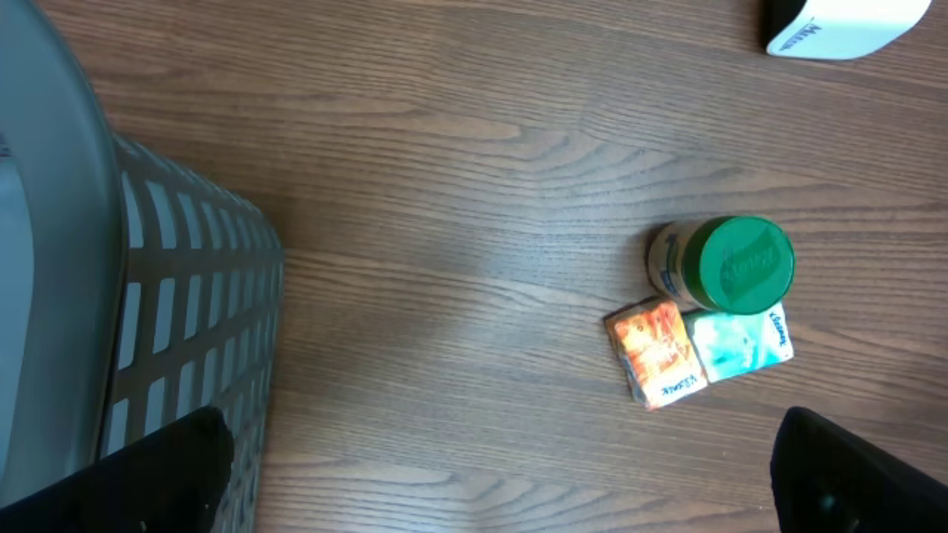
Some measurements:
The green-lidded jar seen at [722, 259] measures 6.1 cm across.
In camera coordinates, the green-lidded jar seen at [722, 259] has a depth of 30.9 cm.
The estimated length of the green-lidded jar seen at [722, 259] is 9.8 cm.
